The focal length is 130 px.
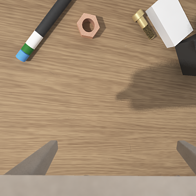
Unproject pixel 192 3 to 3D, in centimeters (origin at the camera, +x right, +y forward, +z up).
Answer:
(14.2, 19.0, 14.1)

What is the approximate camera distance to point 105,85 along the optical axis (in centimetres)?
20.3

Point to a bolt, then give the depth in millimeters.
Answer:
(143, 23), 177 millimeters

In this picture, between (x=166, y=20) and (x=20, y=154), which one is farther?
(x=20, y=154)

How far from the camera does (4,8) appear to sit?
0.539ft

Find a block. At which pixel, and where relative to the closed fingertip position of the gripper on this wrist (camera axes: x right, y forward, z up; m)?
(169,21), offset (0.083, 0.067, 0.144)

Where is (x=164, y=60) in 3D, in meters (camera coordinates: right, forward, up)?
(0.108, 0.206, 0.060)

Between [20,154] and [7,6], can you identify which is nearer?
[7,6]

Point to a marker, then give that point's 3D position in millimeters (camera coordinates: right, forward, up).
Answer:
(42, 29), at (-68, 164, 85)

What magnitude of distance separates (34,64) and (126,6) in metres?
0.151

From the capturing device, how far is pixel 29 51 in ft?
0.559

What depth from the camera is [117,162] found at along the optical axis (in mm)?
241

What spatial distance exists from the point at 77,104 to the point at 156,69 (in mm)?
139

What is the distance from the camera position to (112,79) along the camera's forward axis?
0.202 meters

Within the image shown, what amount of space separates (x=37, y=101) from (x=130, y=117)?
0.490ft

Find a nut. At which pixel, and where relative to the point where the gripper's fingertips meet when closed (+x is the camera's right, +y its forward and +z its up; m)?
(89, 19), offset (-0.026, 0.063, 0.141)

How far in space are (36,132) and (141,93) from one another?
180 millimetres

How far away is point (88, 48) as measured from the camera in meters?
0.187

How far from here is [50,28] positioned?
0.175 m
